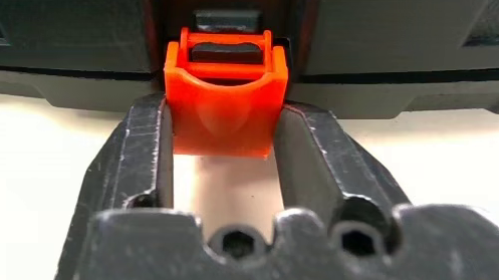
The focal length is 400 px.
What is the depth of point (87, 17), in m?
0.09
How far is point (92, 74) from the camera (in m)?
0.11
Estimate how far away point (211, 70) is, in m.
0.09
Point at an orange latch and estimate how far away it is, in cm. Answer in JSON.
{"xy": [225, 102], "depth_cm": 8.9}
